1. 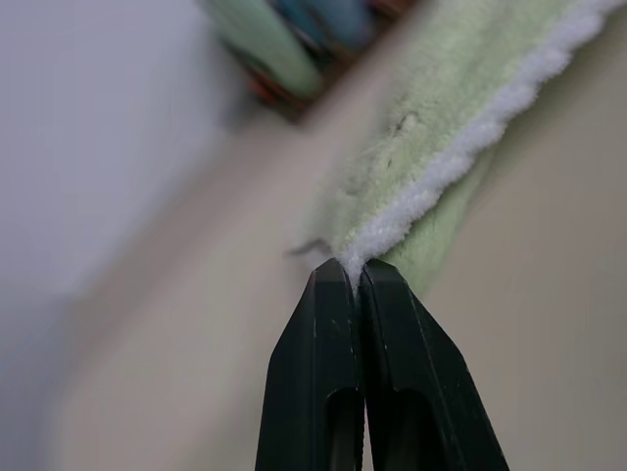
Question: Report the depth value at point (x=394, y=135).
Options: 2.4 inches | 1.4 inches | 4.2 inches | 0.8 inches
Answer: 4.2 inches

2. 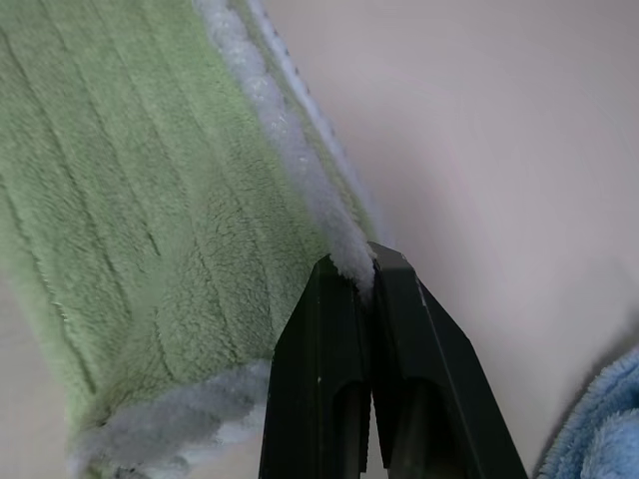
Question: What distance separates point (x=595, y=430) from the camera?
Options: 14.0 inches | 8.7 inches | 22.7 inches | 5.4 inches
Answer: 5.4 inches

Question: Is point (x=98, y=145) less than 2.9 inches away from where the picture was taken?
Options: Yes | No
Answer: No

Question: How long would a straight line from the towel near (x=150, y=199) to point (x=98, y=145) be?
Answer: 0.9 inches

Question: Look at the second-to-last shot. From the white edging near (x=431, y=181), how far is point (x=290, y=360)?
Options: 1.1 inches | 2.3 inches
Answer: 2.3 inches

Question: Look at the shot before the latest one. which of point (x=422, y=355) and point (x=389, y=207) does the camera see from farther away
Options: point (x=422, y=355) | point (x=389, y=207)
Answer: point (x=389, y=207)

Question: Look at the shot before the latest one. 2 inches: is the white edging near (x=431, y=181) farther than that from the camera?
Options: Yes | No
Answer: Yes

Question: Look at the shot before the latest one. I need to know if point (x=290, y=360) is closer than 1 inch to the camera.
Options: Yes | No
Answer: No

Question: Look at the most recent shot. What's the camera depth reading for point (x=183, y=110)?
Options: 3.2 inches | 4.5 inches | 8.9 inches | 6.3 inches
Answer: 4.5 inches

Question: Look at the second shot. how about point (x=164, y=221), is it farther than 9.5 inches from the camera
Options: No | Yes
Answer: No

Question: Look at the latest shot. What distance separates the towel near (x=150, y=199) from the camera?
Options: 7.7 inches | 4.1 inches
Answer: 4.1 inches

